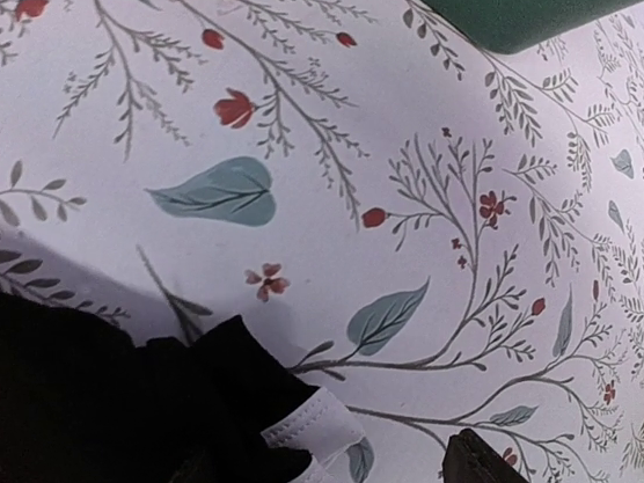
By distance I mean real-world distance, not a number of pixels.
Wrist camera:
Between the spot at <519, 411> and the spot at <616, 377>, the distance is 9.1 centimeters.
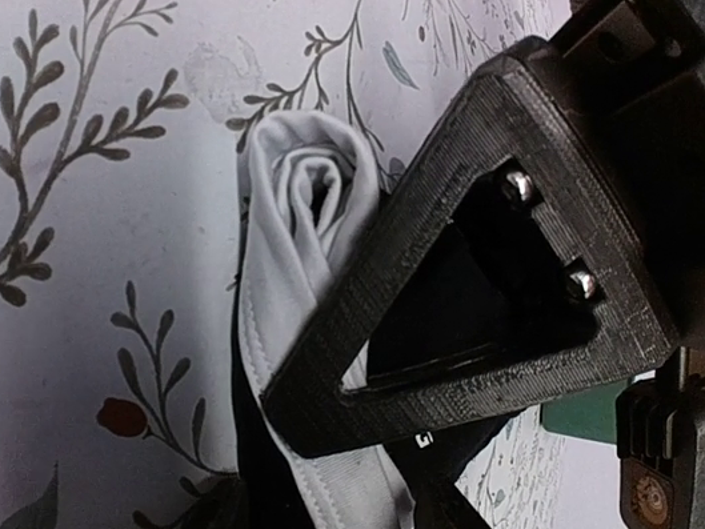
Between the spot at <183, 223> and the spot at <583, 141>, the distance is 7.4 centimeters.
